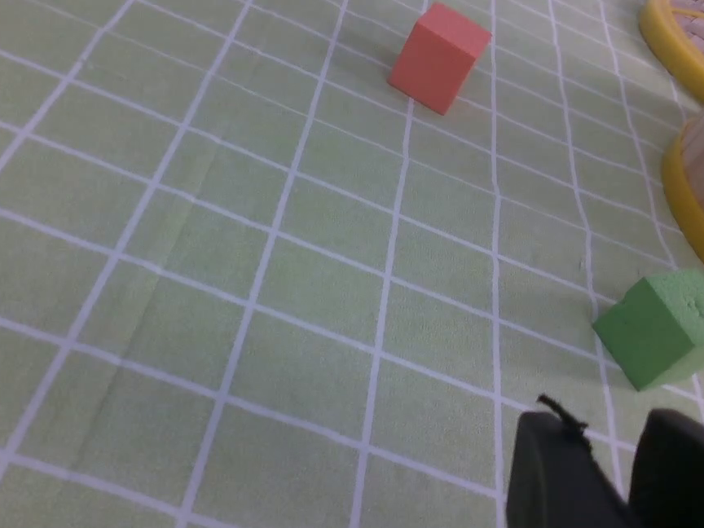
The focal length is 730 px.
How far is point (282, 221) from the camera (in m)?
0.308
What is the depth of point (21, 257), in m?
0.251
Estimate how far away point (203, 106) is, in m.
0.339
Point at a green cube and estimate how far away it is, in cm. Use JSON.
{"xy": [667, 329], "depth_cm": 29.8}
